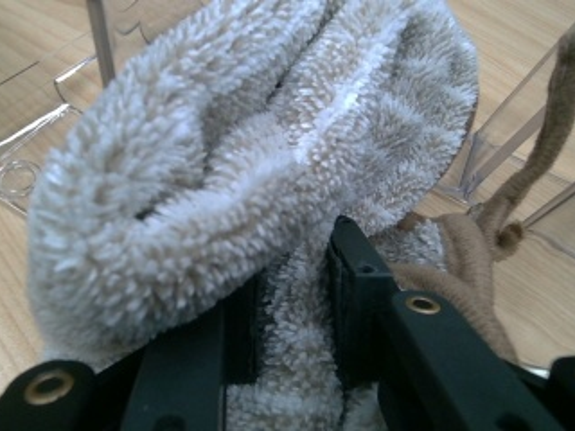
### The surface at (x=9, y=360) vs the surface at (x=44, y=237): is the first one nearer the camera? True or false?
False

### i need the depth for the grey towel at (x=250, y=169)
7.2 cm

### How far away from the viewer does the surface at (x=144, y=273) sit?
6.0 cm

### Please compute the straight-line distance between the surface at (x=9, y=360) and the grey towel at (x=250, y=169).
8.8 cm

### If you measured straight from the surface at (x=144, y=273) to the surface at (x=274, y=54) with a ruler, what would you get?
4.8 cm

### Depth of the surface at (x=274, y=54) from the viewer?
7.6 cm

